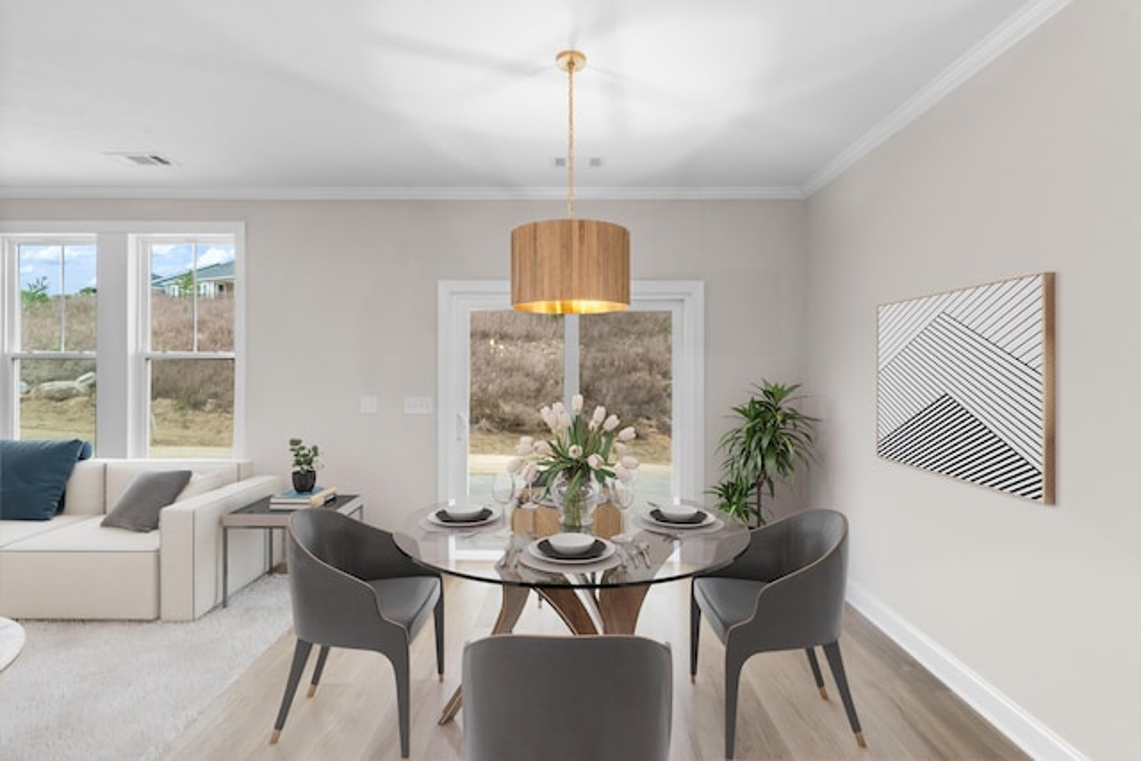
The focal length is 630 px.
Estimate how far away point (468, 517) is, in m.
2.346
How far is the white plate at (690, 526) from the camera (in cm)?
233.0
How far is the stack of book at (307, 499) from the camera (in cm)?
360.7
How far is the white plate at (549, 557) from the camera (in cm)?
189.6
